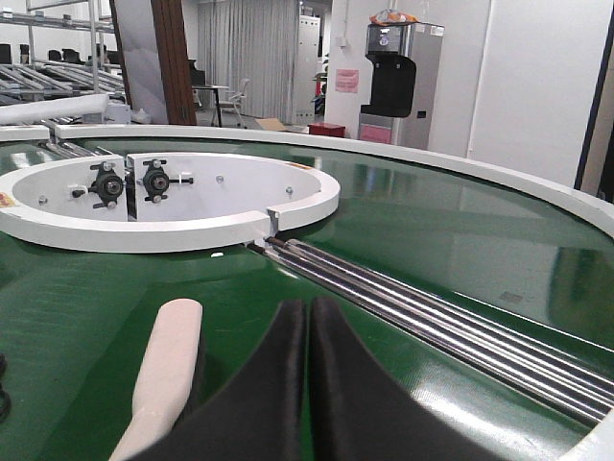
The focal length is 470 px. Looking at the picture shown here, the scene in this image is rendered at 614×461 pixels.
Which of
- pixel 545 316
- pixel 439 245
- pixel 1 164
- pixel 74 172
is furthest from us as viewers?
pixel 1 164

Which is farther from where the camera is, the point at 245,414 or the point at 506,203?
the point at 506,203

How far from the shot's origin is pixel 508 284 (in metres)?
0.633

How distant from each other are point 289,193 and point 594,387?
2.597 ft

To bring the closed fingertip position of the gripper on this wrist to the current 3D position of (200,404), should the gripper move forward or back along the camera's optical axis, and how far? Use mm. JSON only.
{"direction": "forward", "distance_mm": 249}

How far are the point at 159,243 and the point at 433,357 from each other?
386 mm

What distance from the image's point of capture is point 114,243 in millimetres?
639

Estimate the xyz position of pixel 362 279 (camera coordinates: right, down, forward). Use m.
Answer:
(0.071, 0.086, 0.623)

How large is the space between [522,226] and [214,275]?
599mm

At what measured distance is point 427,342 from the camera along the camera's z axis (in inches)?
19.09

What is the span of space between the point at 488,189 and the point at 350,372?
1.181m

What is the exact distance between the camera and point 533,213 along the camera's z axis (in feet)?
3.228

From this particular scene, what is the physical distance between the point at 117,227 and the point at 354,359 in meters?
0.621

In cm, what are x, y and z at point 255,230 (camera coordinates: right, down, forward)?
(-7.9, 2.5, 71.5)

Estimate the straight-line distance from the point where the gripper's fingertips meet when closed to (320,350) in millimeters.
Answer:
26

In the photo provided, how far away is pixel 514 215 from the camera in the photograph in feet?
3.155

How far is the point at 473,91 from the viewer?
3.541 metres

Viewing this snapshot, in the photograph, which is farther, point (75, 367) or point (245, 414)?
point (75, 367)

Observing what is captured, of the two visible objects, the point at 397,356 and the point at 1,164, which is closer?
the point at 397,356

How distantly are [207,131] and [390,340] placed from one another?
4.543ft

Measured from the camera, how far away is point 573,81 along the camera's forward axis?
3083 mm

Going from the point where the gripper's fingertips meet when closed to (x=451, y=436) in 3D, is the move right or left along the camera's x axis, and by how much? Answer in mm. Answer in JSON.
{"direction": "right", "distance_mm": 19}

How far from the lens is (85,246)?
2.100 ft

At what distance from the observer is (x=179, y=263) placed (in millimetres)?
633

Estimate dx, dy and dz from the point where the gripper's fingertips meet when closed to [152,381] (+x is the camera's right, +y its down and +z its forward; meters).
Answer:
(-0.102, 0.080, 0.193)

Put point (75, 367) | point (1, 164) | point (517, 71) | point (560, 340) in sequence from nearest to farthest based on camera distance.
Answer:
point (75, 367) → point (560, 340) → point (1, 164) → point (517, 71)

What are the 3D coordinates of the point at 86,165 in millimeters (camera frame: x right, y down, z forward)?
(-476, -105, 1029)
